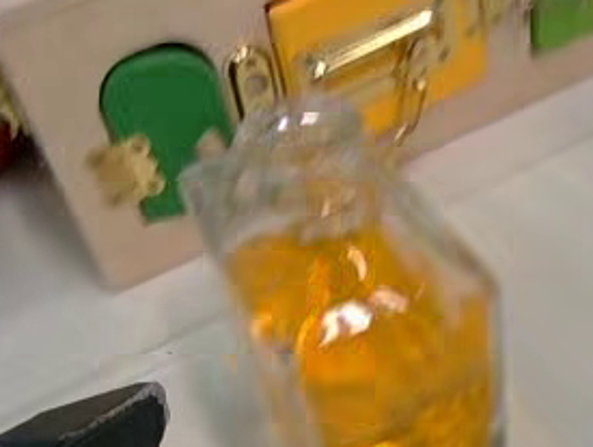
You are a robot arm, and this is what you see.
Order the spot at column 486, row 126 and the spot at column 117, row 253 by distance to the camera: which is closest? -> The spot at column 117, row 253.
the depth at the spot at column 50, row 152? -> 336 millimeters.
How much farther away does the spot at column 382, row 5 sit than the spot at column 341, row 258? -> 147 millimeters.
